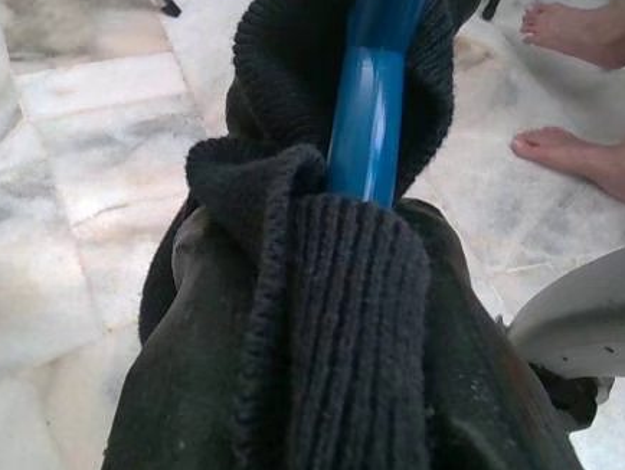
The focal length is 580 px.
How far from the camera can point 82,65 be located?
1.05 meters

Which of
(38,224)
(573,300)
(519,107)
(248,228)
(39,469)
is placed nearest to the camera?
(248,228)

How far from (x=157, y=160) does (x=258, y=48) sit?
3.065ft

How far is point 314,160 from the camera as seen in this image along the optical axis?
2.78 inches

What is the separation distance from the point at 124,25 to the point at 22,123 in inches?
11.44

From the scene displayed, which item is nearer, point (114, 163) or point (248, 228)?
point (248, 228)

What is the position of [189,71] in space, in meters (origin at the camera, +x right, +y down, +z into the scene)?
(-0.235, -0.310, 1.069)

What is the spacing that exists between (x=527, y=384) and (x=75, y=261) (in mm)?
902

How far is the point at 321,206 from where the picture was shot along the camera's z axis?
0.06 meters

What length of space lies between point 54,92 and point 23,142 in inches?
4.59

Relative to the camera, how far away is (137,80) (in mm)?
1047

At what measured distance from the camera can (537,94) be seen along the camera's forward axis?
1.12 m

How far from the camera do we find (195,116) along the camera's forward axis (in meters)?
1.02

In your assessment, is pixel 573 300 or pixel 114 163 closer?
pixel 573 300

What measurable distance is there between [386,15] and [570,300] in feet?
1.35

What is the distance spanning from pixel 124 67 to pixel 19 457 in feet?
2.27

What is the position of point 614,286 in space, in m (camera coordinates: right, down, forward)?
(0.196, 0.033, 0.396)

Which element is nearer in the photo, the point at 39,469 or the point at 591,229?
the point at 39,469

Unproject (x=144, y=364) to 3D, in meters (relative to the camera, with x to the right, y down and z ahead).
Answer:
(-0.020, 0.015, 0.066)

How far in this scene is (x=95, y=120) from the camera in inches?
39.35

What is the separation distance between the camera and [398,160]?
0.257 feet

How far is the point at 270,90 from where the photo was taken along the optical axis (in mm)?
83

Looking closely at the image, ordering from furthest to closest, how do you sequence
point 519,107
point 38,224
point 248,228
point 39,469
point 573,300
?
point 519,107
point 38,224
point 39,469
point 573,300
point 248,228
